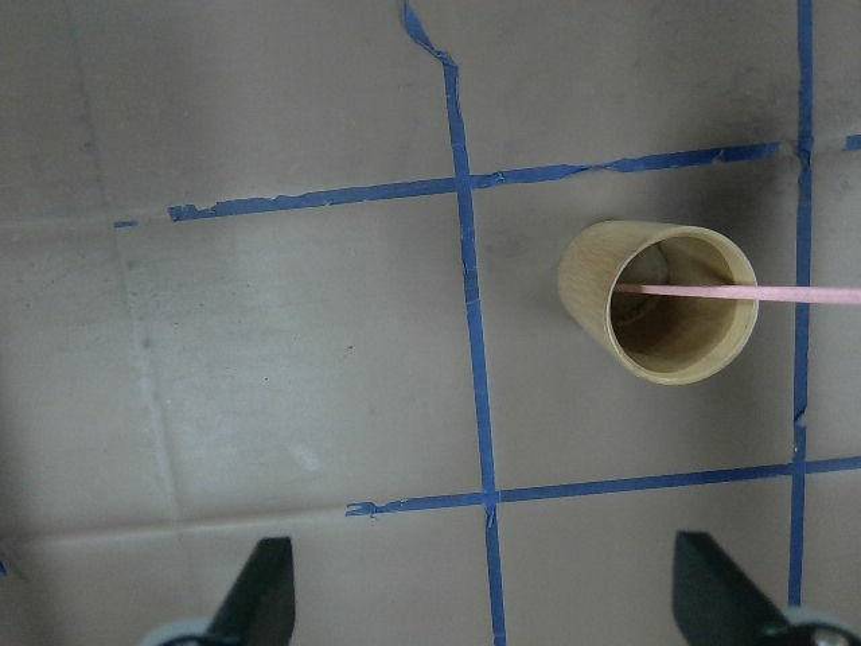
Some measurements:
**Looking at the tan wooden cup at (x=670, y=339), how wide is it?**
Something like 83 mm.

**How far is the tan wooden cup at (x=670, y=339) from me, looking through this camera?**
I'd estimate 384 mm.

